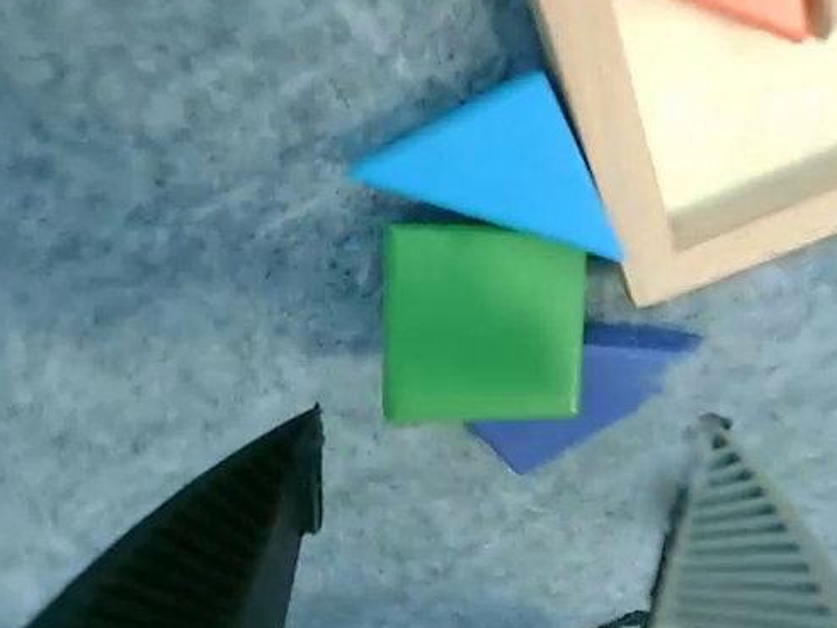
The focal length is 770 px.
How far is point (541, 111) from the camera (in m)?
0.120
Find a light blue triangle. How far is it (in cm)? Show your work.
Location: (497, 167)
Opposite edges: (485, 220), (530, 71)
Apparent size = √((530 − 485)² + (220 − 71)²) = 156 px
Physical size ≈ 2.5 cm
Distance = focal length × physical size ÷ apparent size = 770 × 2.5 ÷ 156 = 12.3 cm
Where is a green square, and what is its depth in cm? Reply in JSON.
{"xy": [480, 324], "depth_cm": 13.8}
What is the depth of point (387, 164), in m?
0.125
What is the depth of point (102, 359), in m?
0.155
